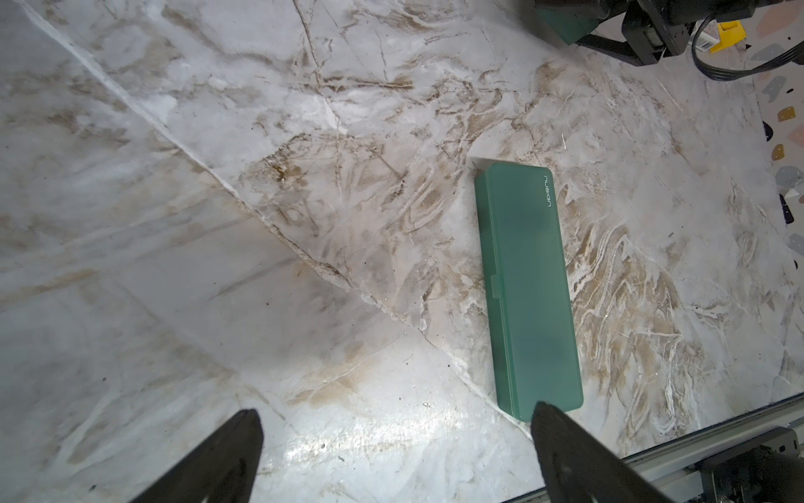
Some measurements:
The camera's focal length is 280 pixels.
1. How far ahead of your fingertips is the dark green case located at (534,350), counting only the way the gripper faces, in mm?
I'd say 106mm.
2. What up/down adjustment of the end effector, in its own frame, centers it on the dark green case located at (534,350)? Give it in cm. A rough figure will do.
Shift 7cm down.
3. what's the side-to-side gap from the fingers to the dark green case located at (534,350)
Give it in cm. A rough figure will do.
Best guess: 11cm to the right.
